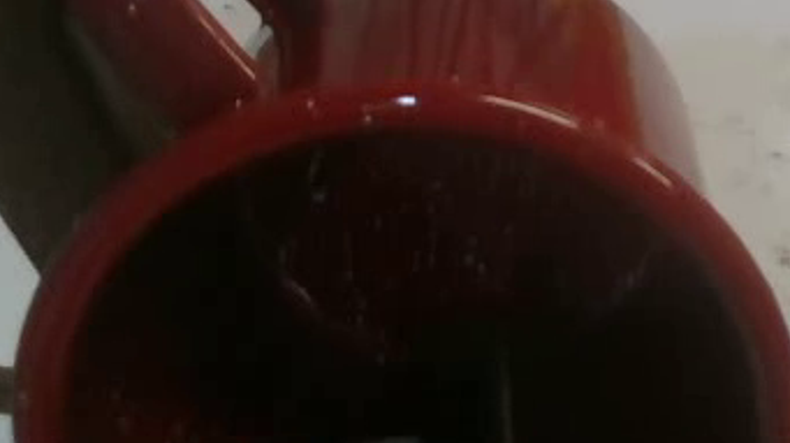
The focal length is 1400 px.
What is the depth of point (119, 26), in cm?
18.4
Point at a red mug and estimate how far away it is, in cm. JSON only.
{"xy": [237, 309], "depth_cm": 23.9}
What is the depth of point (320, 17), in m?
0.203
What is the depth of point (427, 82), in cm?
17.3
